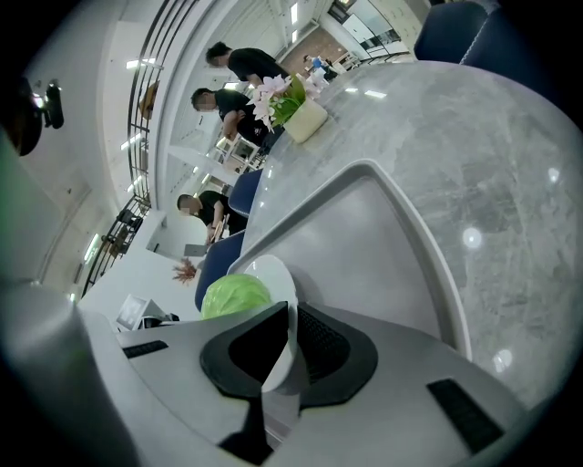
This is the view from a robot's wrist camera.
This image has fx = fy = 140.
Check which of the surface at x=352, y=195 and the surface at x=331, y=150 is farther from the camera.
the surface at x=331, y=150
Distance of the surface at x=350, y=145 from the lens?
around 19.0 cm
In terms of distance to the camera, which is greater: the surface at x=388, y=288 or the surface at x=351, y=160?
the surface at x=351, y=160
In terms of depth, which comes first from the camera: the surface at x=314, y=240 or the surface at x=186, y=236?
the surface at x=314, y=240
